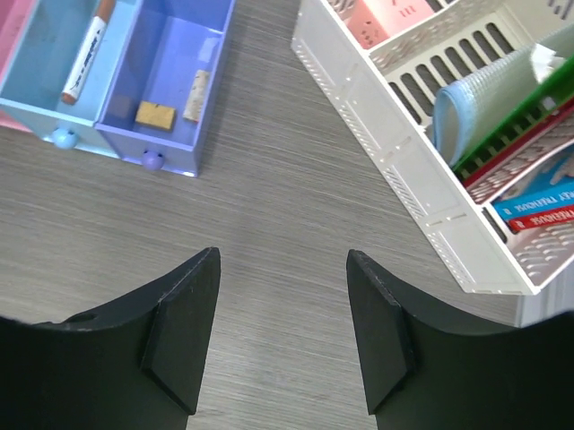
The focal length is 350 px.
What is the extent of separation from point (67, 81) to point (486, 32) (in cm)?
47.5

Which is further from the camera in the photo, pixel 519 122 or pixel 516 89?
pixel 516 89

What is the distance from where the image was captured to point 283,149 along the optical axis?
365mm

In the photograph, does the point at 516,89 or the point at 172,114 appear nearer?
the point at 516,89

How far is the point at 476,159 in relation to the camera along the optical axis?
0.271 m

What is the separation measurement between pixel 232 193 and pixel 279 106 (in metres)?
0.107

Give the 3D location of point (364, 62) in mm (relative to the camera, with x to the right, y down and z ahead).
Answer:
(65, -130, 297)

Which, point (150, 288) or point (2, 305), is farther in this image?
point (2, 305)

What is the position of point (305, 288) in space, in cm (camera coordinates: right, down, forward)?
(1.7, 7.2, 34.2)

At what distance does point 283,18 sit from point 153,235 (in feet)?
0.911

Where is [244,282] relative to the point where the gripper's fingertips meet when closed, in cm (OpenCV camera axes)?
(-3.9, 4.7, 18.5)

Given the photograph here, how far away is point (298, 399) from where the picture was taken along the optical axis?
0.322m

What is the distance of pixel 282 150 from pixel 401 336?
0.303 m

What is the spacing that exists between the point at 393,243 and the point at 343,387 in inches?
5.88

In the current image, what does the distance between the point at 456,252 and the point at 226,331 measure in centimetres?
23.2

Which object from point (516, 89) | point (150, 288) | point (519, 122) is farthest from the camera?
point (516, 89)

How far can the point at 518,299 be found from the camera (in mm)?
376

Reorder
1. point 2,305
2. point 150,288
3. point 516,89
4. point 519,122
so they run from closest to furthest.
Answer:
point 150,288 → point 519,122 → point 516,89 → point 2,305

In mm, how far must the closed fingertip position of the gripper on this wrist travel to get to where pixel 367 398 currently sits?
62

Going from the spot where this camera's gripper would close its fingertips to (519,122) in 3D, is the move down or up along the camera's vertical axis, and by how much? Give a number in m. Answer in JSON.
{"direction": "up", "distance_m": 0.076}

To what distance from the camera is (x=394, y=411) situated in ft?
0.279

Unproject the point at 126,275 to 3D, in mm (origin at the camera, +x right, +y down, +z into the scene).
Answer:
(-147, 56, 319)

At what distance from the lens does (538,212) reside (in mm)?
340

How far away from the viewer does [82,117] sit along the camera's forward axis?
13.18 inches

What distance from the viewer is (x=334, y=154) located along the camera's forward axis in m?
0.373

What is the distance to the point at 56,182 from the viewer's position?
12.78 inches

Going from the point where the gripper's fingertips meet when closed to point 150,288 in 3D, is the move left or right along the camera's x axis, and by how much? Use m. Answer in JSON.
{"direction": "left", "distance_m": 0.036}
